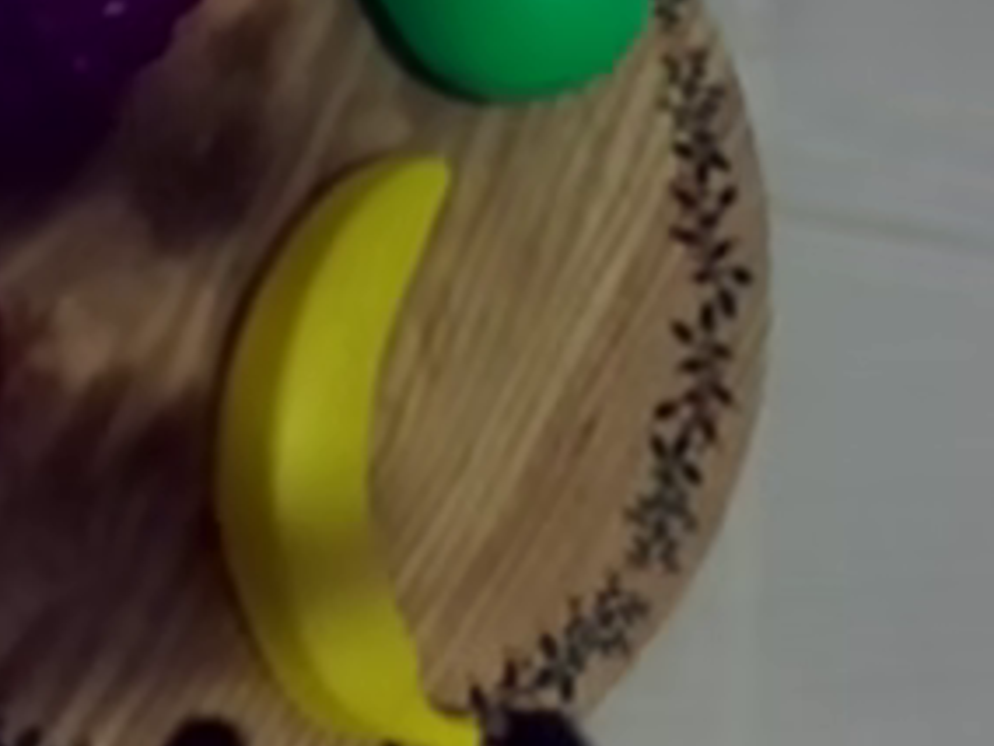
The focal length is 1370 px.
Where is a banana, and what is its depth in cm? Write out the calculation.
Pixel: (302, 376)
Edge pixels: (325, 194), (352, 732)
Apparent size = √((352 − 325)² + (732 − 194)²) = 539 px
Physical size ≈ 12.2 cm
Depth = focal length × physical size / apparent size = 1370 × 12.2 / 539 = 31.0 cm
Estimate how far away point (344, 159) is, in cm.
32.4
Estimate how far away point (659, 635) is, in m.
0.378
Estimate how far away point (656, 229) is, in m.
0.357
